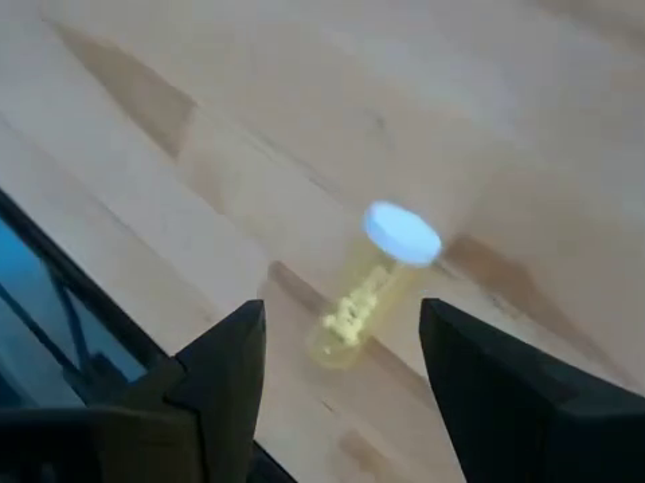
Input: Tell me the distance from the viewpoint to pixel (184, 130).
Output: approx. 19.9 cm
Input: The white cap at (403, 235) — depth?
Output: approx. 15.3 cm
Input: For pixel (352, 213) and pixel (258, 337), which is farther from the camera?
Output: pixel (352, 213)
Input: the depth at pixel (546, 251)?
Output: approx. 14.2 cm
